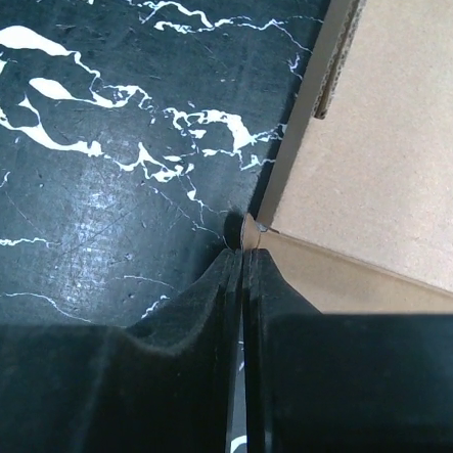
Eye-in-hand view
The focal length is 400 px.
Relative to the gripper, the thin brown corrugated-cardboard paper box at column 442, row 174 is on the right.
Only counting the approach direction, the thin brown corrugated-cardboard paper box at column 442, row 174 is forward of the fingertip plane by 32 millimeters.
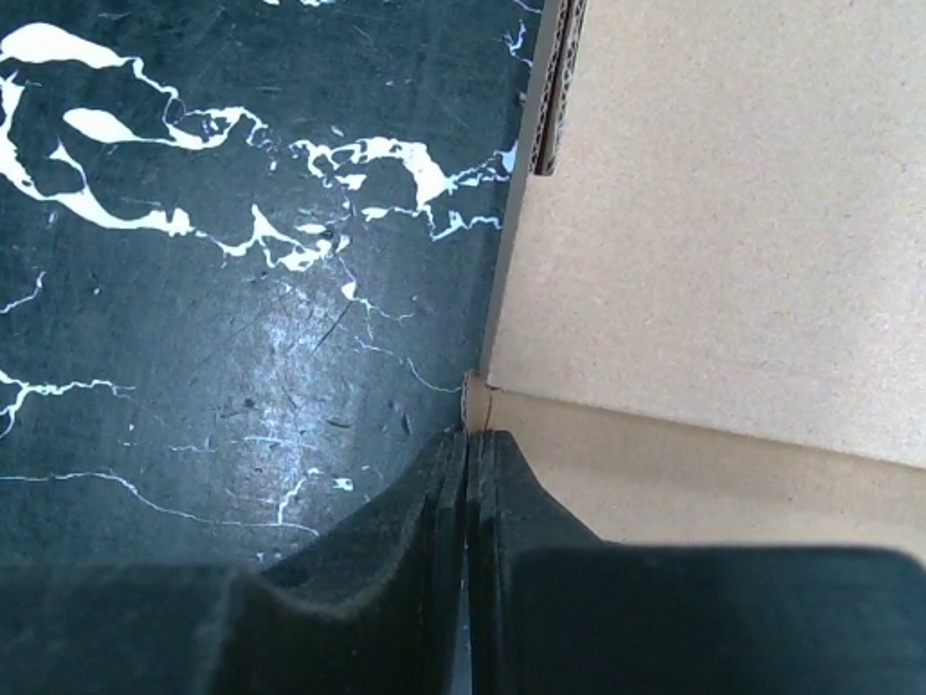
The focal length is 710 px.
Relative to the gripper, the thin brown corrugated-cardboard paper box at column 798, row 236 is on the right.
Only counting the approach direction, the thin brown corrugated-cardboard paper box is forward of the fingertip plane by 41 millimeters.
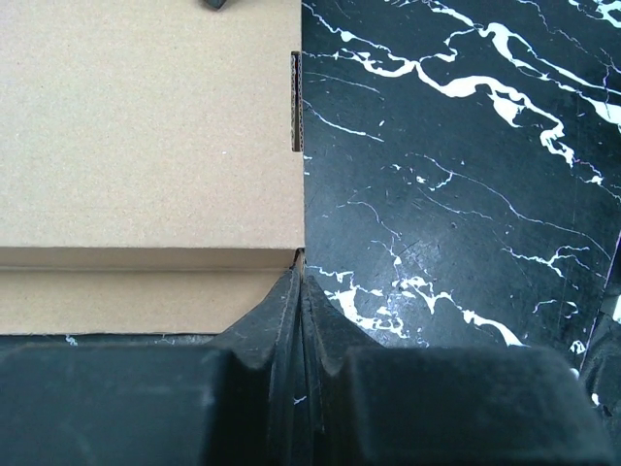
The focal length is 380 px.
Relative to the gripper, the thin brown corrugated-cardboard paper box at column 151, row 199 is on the left.
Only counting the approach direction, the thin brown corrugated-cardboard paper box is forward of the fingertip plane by 21 millimeters.
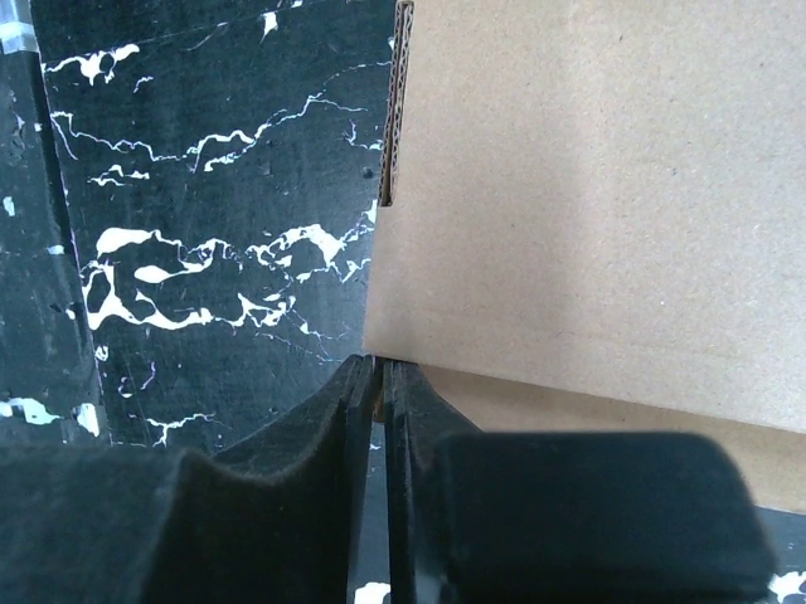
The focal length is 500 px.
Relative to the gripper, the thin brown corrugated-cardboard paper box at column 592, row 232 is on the right.
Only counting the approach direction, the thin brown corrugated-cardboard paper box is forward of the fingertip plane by 7 millimeters.
